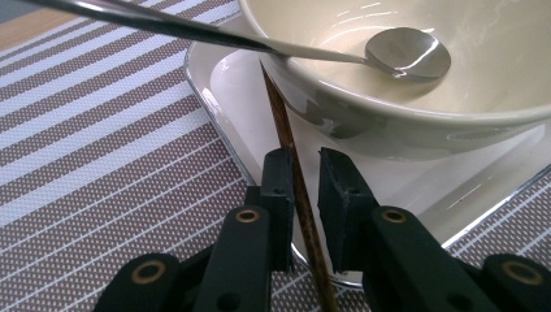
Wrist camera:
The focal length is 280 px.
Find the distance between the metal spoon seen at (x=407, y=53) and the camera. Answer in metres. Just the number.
0.139
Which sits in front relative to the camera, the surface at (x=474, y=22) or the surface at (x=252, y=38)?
surface at (x=252, y=38)
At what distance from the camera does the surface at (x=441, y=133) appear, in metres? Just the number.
0.075
